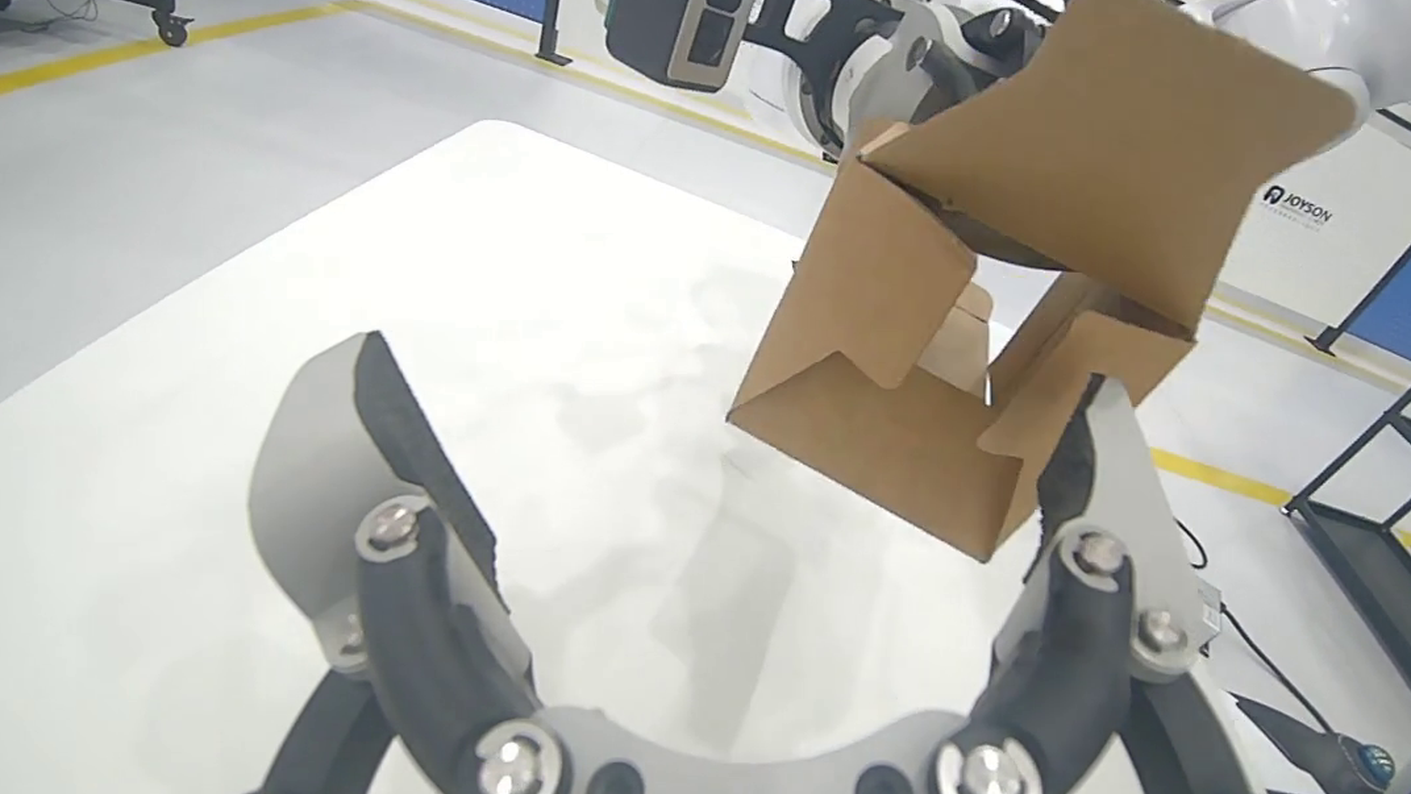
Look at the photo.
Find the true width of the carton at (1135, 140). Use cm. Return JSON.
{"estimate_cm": 7.7}

